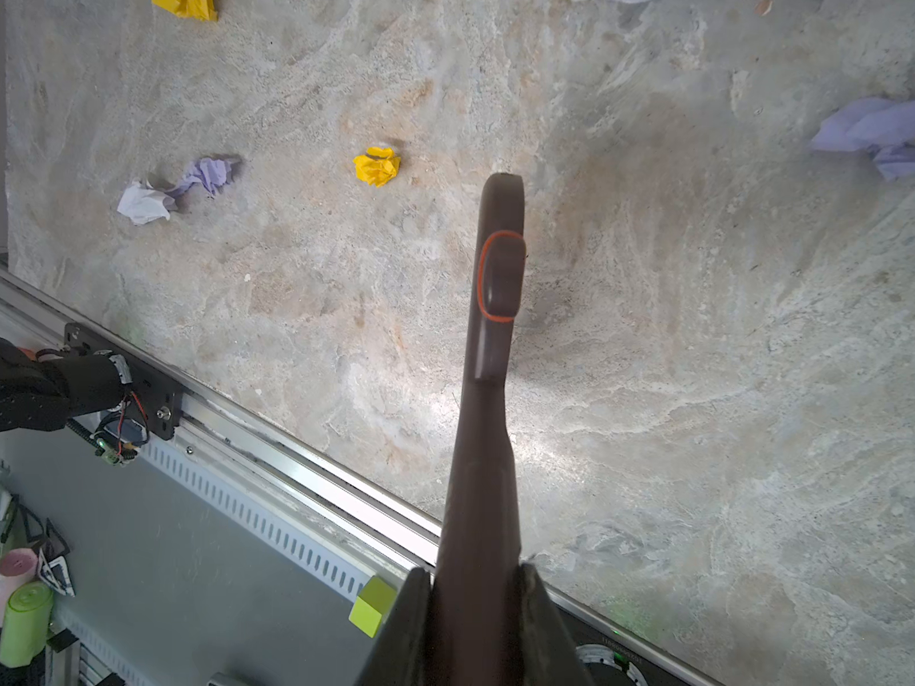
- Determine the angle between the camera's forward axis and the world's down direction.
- 21 deg
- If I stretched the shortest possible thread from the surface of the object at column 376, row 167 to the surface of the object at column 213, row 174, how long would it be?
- 13.2 centimeters
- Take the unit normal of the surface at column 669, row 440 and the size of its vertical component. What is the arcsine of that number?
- 90 deg
